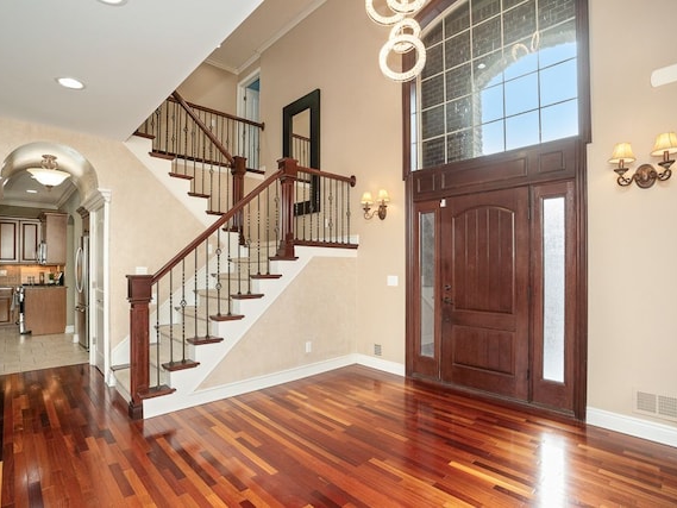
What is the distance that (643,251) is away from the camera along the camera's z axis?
2968 mm

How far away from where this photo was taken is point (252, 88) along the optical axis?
8.35 meters

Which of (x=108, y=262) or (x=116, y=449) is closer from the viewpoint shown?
(x=116, y=449)

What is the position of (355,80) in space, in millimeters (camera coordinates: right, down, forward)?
(242, -2482, 5398)

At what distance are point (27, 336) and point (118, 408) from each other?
18.0 feet

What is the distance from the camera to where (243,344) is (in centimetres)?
408

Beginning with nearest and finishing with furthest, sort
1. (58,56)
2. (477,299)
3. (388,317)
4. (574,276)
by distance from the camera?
(58,56) → (574,276) → (477,299) → (388,317)

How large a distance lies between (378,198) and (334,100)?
6.26 ft

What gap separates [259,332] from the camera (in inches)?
166

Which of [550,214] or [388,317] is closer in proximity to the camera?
[550,214]

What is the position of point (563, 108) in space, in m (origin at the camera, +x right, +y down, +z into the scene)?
(2.09, -1.35, 3.47)

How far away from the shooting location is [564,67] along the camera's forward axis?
3478 mm

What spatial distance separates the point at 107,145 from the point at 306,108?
9.87 feet

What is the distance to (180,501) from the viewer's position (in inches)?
85.7

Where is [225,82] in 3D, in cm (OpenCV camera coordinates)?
(-241, -366, 813)

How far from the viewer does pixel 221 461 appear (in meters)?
2.64

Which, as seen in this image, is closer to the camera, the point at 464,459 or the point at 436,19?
the point at 464,459

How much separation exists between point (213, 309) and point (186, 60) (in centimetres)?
271

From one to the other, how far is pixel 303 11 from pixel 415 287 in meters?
5.03

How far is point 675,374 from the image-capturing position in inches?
110

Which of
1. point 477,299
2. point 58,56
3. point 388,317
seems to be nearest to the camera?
point 58,56

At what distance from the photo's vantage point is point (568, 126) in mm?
3432

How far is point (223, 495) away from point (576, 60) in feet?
14.4
